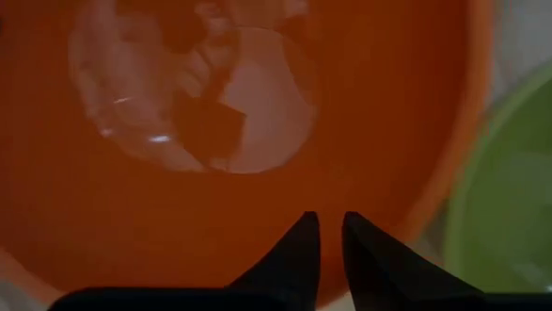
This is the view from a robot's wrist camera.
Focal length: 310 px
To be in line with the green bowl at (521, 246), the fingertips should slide 13 cm right.
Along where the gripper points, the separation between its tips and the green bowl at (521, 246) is 7 cm.
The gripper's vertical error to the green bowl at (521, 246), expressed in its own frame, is 6 cm down.
